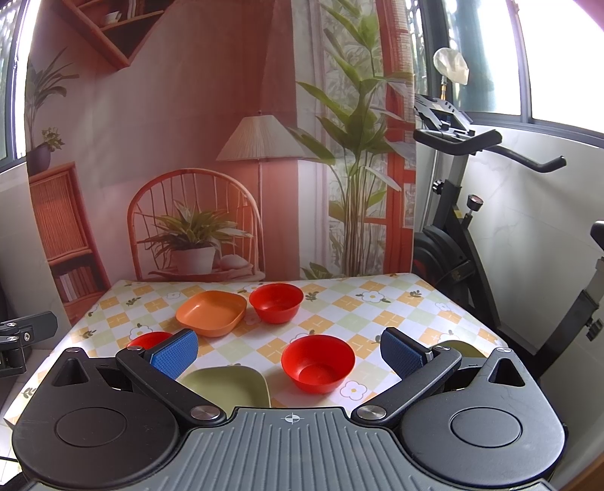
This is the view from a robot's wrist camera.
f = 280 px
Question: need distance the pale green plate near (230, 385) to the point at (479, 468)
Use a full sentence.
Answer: In the real scene, the pale green plate near (230, 385) and the point at (479, 468) are separated by 449mm, point to point.

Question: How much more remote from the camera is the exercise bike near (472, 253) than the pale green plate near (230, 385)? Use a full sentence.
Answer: The range offset of the exercise bike near (472, 253) beyond the pale green plate near (230, 385) is 326mm.

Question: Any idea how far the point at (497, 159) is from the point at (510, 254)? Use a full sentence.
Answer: From the point at (497, 159) to the point at (510, 254) it is 374mm.

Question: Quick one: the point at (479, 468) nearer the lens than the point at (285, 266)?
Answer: yes

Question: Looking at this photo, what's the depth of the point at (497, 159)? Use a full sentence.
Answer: Along the camera's viewing axis, the point at (497, 159) is 823mm out.

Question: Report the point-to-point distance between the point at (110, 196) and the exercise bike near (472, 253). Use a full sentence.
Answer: The distance from the point at (110, 196) to the exercise bike near (472, 253) is 1115mm.

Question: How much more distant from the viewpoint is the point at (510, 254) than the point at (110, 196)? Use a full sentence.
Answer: The camera's distance to the point at (510, 254) is greater than its distance to the point at (110, 196) by 151mm.

